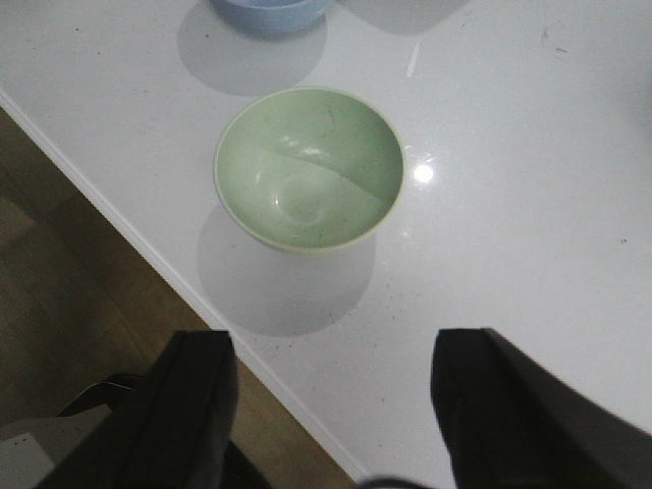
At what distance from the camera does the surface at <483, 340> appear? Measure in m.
0.106 m
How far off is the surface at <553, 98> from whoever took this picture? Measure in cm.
44.8 cm
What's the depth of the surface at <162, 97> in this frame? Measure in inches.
17.2 in
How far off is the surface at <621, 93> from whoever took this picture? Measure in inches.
17.8 in
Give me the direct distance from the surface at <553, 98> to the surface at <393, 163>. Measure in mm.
196 mm
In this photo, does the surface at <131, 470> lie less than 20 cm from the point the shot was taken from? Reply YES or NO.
YES
